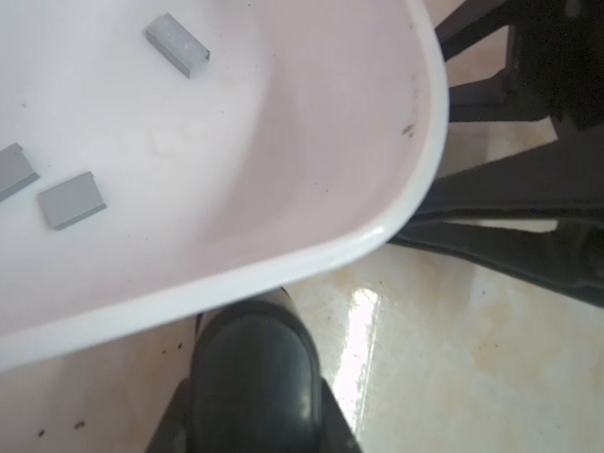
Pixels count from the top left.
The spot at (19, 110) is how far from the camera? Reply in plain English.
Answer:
The spot at (19, 110) has a depth from the camera of 11.9 centimetres.
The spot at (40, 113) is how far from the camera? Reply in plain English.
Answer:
The spot at (40, 113) has a depth from the camera of 12.1 centimetres.
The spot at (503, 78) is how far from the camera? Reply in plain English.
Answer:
The spot at (503, 78) has a depth from the camera of 15.7 centimetres.
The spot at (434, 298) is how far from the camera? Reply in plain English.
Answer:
The spot at (434, 298) has a depth from the camera of 16.8 centimetres.
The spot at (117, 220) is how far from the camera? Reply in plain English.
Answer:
The spot at (117, 220) has a depth from the camera of 12.6 centimetres.
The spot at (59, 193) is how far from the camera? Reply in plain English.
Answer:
The spot at (59, 193) has a depth from the camera of 11.6 centimetres.
